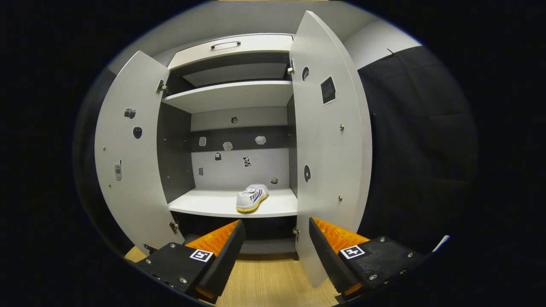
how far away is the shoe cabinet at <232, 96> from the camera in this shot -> 45 cm.
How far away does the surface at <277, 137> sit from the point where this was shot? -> 64 cm.
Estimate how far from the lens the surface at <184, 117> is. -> 53 cm.
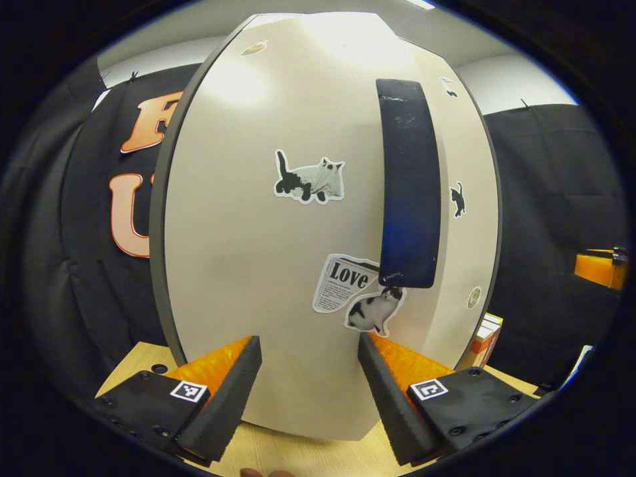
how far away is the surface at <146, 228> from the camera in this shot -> 49 cm.
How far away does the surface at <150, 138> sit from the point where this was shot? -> 45 cm.
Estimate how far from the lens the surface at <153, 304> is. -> 53 cm.
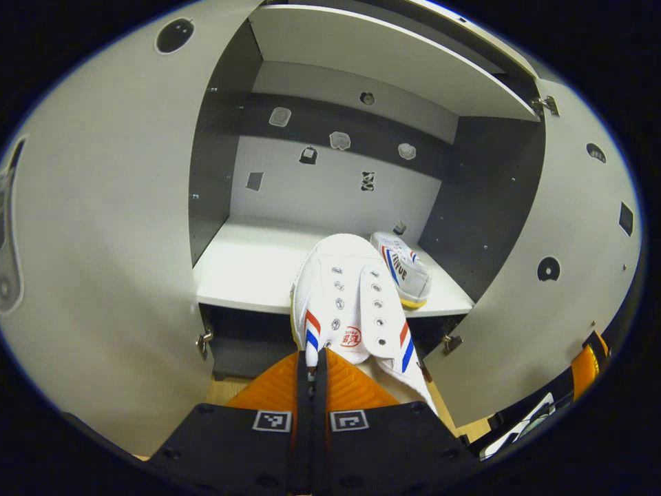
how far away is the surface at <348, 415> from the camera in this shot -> 6 cm.
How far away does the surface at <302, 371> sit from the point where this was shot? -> 10 cm.
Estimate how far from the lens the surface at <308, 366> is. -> 11 cm.
